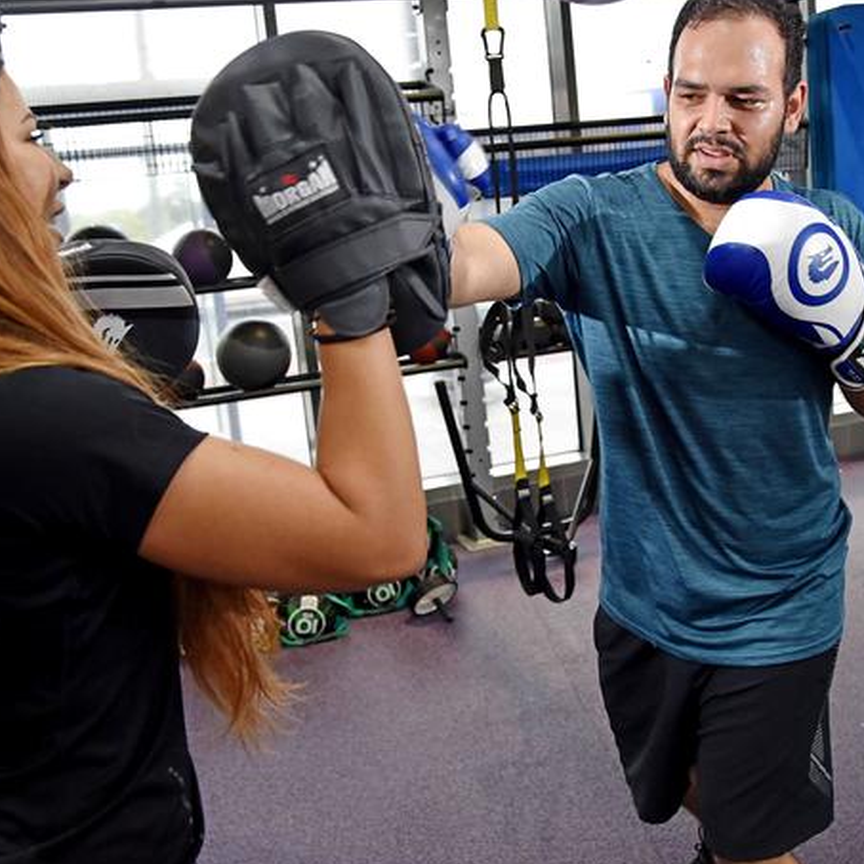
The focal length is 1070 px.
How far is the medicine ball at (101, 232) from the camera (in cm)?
323.8
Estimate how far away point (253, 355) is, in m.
3.729
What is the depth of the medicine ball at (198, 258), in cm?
374.0
